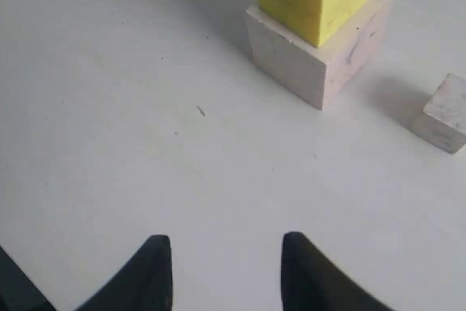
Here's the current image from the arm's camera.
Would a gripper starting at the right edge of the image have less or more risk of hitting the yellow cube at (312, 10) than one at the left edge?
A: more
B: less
A
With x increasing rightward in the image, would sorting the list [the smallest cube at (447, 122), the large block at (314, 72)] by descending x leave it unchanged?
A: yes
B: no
A
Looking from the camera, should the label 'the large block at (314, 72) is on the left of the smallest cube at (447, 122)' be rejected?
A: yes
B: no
B
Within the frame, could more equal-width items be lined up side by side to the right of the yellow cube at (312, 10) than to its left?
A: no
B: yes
A
